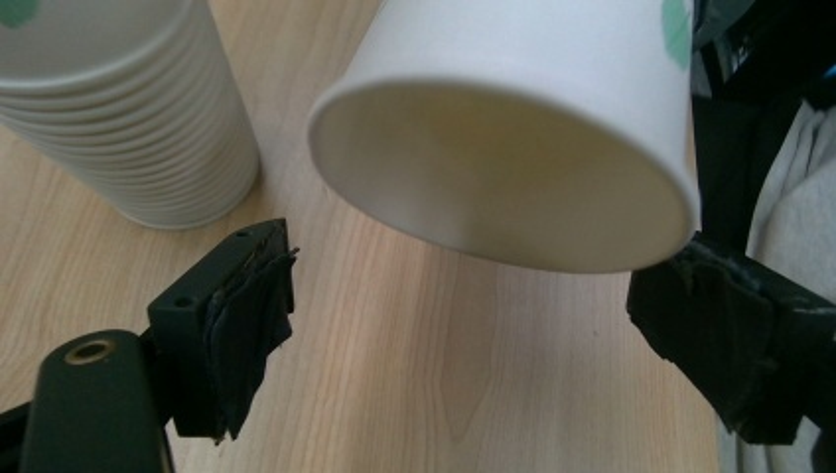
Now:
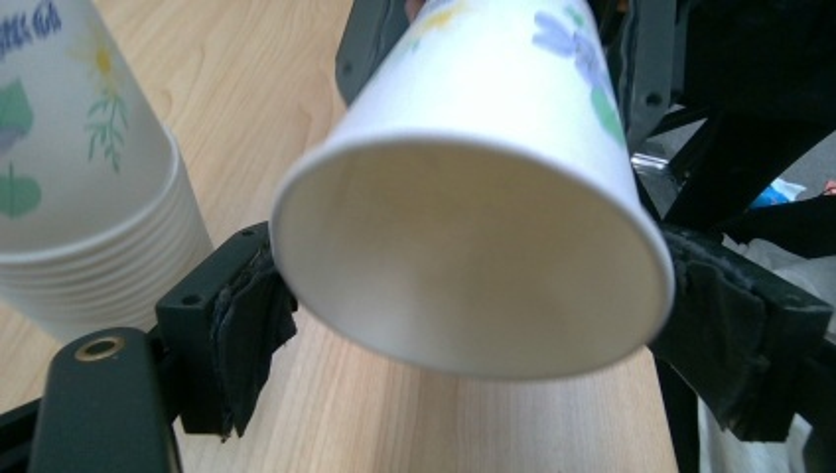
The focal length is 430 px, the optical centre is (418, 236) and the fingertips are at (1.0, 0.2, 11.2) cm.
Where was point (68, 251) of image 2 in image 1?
[79, 79]
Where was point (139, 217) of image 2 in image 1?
[154, 45]
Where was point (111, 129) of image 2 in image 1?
out of view
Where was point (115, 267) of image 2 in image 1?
[133, 105]
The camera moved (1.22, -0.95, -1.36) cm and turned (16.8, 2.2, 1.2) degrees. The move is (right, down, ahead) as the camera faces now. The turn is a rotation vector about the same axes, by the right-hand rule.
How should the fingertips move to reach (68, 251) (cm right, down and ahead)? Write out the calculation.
Match in image 1: (79, 79)
Lens distortion: small, but the parallax is too slight for a reliable depth
Depth: about 12.5 cm
Right of the camera = (x - centre x) * depth / focal length = (68 - 418) * 12.5 / 430 = -10.2 cm
Down from the camera = (y - centre y) * depth / focal length = (251 - 236) * 12.5 / 430 = 0.4 cm
From the fingertips = (right, down, depth) - fingertips = (-10.2, 0.4, 12.5) - (1.0, 0.2, 11.2) = (-11.2, 0.2, 1.3) cm
If I closed now, would that point be between the fingertips? no
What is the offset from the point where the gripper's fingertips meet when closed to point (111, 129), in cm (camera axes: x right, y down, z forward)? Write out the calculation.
Match in image 1: out of view, so can't triangulate
Depth: about 11.7 cm
Right of the camera: about -8.5 cm
Down from the camera: about -3.0 cm
From the fingertips = (right, down, depth) - fingertips = (-8.5, -3.0, 11.7) - (1.0, 0.2, 11.2) = (-9.5, -3.2, 0.5) cm
If I closed now, would that point be between the fingertips? no
